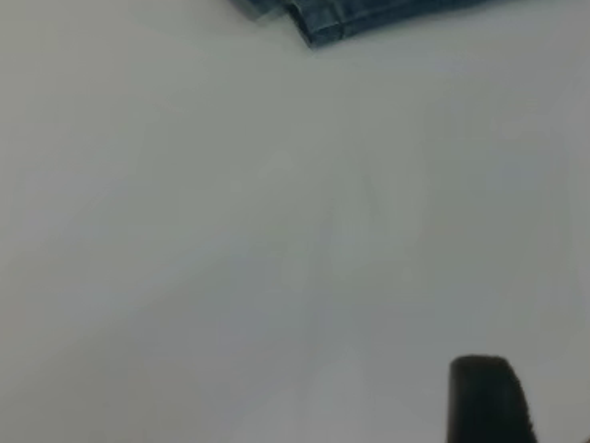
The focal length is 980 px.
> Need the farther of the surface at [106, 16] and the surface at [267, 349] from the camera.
The surface at [106, 16].
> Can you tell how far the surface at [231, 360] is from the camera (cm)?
42.1 cm.
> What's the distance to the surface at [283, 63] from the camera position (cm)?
47.8 cm.
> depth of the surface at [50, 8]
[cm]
49.3 cm.
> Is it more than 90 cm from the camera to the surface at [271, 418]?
No.
